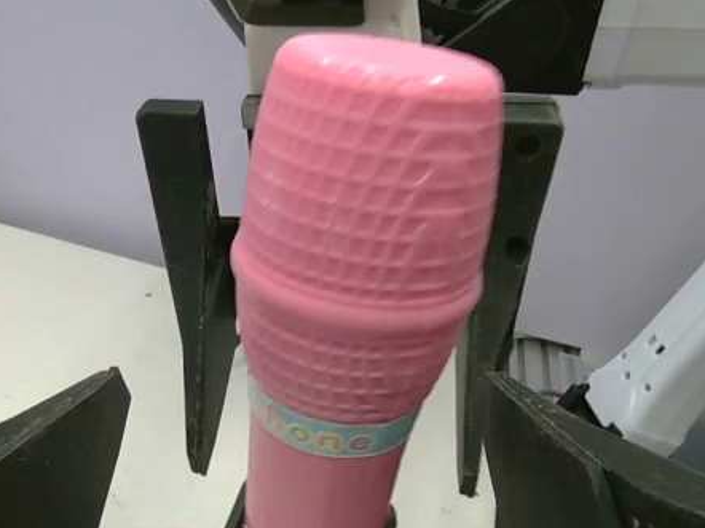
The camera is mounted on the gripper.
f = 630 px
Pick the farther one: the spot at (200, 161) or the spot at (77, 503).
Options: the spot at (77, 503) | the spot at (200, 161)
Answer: the spot at (200, 161)
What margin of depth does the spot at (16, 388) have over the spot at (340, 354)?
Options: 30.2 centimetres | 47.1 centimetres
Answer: 47.1 centimetres
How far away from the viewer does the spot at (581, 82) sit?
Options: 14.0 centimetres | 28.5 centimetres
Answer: 28.5 centimetres
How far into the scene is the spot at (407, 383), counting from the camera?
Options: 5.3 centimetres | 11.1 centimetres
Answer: 11.1 centimetres
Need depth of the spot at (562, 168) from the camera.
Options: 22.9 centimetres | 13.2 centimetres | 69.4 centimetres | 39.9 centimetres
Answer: 69.4 centimetres
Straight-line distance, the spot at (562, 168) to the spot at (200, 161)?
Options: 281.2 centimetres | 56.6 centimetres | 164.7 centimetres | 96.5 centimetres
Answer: 56.6 centimetres
